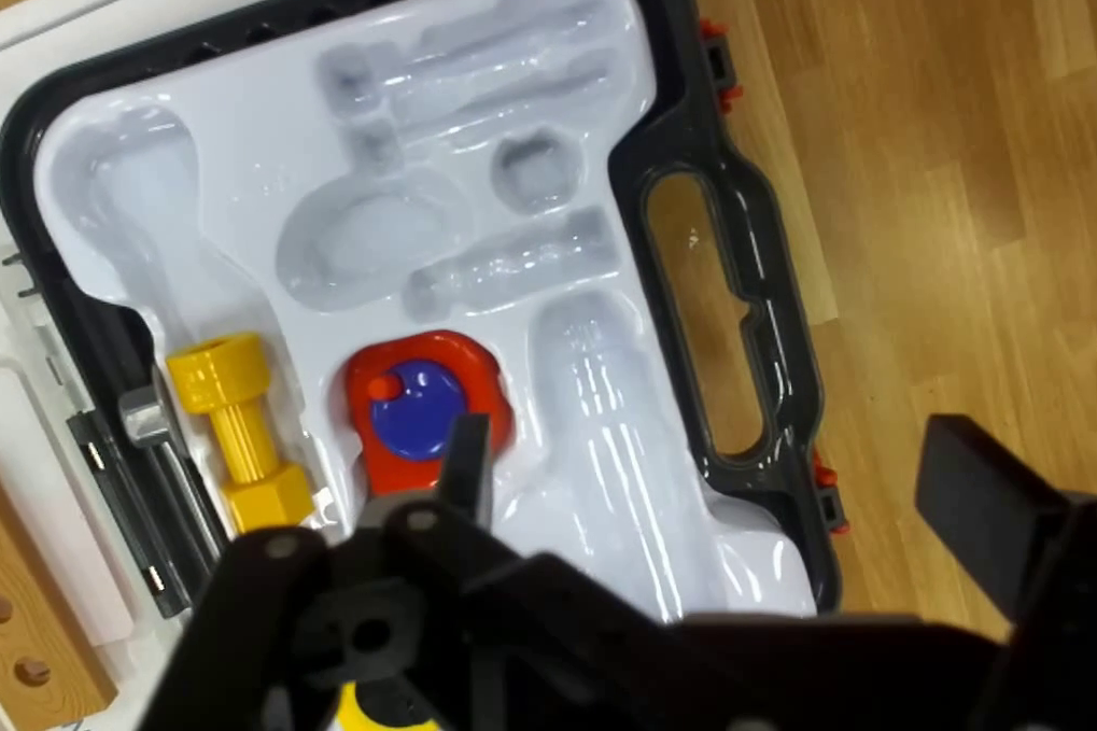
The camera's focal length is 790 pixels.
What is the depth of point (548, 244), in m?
0.26
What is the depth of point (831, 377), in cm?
44.5
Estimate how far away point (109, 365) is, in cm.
26.0
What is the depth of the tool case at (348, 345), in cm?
26.2
